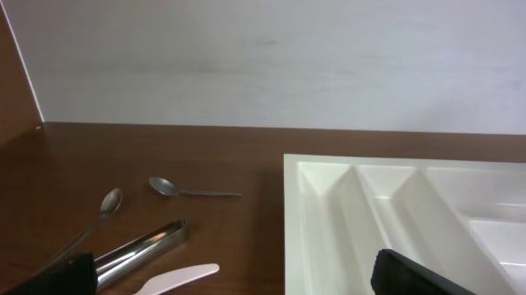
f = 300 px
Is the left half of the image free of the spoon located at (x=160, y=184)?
No
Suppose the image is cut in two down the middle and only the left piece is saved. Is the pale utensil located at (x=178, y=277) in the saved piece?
Yes
